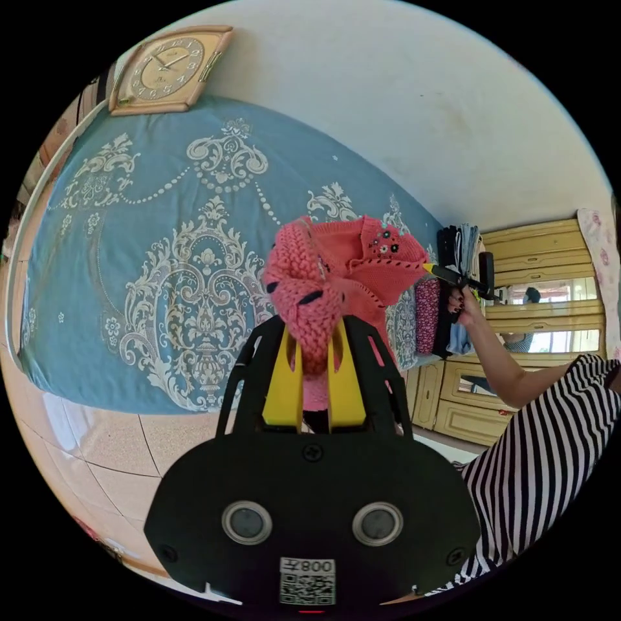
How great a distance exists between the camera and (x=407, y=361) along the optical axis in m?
0.774

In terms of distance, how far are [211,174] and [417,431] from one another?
8.466 ft

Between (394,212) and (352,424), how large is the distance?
0.971 m

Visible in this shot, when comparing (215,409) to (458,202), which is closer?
(215,409)

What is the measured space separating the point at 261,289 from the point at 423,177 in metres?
1.088

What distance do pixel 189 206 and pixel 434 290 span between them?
3.144 ft

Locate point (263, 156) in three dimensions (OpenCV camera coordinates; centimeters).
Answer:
(-15.2, -48.2, 40.8)

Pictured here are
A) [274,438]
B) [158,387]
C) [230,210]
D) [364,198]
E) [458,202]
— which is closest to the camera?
[274,438]

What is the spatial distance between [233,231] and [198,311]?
0.206m

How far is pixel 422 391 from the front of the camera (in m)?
1.707

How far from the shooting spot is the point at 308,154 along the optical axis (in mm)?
491

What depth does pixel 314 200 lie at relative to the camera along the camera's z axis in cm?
50.8

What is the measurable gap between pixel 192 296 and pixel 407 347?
84.6 centimetres

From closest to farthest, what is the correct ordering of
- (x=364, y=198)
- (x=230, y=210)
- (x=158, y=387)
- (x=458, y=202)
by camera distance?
(x=158, y=387)
(x=230, y=210)
(x=364, y=198)
(x=458, y=202)

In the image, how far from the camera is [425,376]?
1696 mm

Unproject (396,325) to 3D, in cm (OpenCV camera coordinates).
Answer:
(35.4, 4.1, 72.9)

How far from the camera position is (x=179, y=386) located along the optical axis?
31.1 centimetres

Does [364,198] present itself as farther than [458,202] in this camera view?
No

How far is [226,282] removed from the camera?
380 millimetres

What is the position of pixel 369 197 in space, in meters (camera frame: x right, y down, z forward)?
(0.240, -0.508, 0.658)

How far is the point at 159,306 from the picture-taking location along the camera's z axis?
29.6 centimetres

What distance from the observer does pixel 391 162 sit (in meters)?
0.676

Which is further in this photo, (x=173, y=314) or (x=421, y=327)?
(x=421, y=327)
